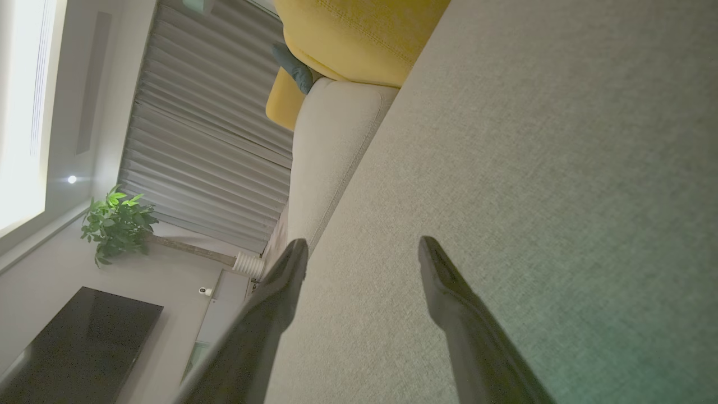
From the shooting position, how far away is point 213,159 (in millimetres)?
3608

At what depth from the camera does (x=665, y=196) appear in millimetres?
94

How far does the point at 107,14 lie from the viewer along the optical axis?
2545 millimetres

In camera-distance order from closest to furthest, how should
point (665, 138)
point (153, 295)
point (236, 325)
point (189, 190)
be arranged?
point (236, 325) → point (665, 138) → point (153, 295) → point (189, 190)

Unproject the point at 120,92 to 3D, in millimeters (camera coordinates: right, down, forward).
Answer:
(-2724, -1500, 3042)

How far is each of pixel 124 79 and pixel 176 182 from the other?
1.28m

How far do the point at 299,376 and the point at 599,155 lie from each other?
1.090 feet

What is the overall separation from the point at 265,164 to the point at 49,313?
2588 mm

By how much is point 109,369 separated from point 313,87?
2.71 metres

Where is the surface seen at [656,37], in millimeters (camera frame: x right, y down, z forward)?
(128, -80, 110)

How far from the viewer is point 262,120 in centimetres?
348.8

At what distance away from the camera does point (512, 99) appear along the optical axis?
0.566 feet

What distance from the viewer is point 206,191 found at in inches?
149.43

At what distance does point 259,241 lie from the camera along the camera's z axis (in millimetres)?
4274

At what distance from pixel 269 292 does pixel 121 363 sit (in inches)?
117.15

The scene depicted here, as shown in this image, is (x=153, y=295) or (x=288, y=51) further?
(x=153, y=295)

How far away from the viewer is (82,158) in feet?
10.15

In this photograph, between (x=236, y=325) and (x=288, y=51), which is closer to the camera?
(x=236, y=325)

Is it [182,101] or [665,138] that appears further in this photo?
[182,101]

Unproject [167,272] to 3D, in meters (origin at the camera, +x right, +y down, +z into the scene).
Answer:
(-2.225, 0.559, 3.168)

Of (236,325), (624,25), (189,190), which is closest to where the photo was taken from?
(236,325)

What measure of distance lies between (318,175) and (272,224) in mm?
3664

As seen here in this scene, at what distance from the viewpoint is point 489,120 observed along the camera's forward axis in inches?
7.22
